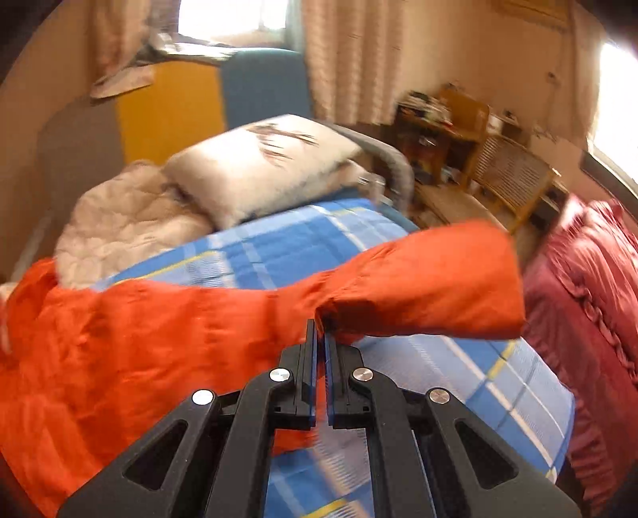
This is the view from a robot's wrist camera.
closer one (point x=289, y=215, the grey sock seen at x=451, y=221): Grey sock not found
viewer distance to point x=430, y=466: 0.045 metres
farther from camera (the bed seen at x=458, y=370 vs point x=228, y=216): Point x=228, y=216
